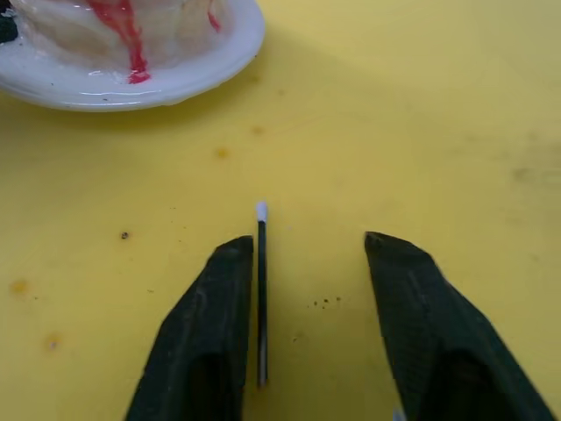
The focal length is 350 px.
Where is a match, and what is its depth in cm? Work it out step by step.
Location: (261, 290)
Edge pixels: (262, 202), (262, 386)
Size in the image = 386 - 202 = 184 px
True size ~ 5.5 cm
Distance from the camera = focal length * true size / size in the image = 350 * 5.5 / 184 = 10.5 cm
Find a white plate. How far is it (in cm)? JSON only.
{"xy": [176, 83], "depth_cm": 12.9}
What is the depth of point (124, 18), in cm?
11.4
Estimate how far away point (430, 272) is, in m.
0.074
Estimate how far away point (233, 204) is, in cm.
11.6
